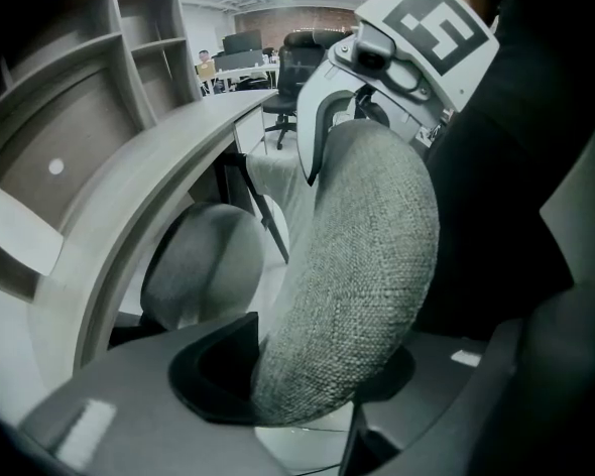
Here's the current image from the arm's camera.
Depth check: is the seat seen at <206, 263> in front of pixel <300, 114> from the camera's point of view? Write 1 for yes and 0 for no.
0
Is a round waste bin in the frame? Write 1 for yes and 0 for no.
0
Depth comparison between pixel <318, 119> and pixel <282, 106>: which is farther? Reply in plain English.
I'd go with pixel <282, 106>.
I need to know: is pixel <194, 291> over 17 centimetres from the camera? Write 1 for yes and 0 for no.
1
